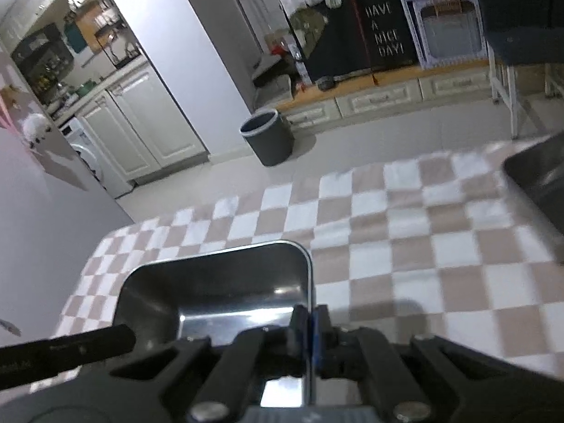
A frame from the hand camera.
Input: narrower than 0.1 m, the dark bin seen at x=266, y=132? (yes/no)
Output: no
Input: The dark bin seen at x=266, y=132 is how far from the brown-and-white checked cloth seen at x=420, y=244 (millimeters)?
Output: ~1675 mm
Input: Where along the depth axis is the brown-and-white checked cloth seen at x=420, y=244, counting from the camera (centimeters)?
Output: ~29.7 cm
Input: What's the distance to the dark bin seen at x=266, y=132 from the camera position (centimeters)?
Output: ~183.1 cm
